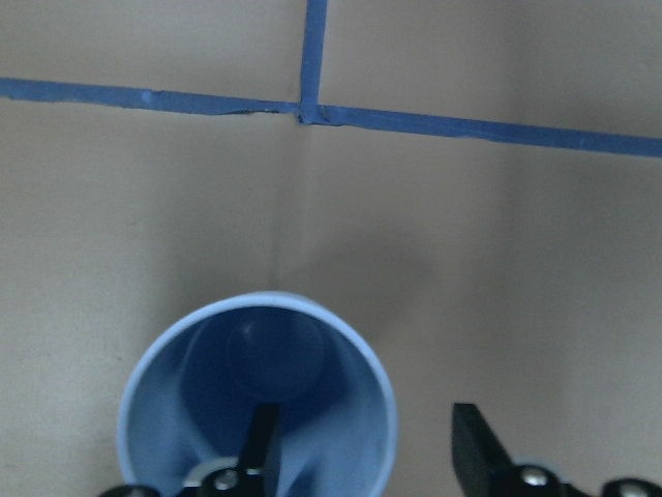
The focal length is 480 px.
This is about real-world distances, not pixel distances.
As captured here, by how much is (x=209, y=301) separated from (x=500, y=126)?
0.170 meters

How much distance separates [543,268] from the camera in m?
0.246

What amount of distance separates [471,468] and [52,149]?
22.6cm

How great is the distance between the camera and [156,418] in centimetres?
14.6

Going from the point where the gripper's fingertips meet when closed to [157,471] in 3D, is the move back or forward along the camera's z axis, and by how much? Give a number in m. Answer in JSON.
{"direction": "back", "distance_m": 0.022}

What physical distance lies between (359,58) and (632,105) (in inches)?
5.67

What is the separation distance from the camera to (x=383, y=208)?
24.0 cm

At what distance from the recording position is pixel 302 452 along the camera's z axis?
17.6 centimetres

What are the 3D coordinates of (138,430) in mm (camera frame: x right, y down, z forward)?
(-56, 52, 137)

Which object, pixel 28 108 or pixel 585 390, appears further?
pixel 585 390

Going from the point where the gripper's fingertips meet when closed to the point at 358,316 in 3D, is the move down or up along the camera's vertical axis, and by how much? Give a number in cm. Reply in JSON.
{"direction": "up", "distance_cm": 2.4}

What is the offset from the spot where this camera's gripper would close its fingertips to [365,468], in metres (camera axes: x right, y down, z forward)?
(-0.003, 0.007, -0.018)

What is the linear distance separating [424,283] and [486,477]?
0.130 meters

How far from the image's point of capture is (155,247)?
233 millimetres

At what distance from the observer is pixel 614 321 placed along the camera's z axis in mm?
249

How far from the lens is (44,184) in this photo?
0.752ft

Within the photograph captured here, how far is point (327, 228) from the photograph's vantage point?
0.782 feet

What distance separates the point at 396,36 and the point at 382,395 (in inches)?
6.96

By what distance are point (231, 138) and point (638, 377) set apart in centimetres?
24.3

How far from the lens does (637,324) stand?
0.250 meters

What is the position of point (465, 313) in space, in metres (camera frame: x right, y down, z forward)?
(0.066, 0.033, 0.244)

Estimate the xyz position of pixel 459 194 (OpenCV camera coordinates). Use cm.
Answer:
(6.3, -2.7, 24.2)

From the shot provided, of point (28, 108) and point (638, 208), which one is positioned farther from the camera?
point (638, 208)

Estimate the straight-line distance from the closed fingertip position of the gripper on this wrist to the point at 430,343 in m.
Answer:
0.091
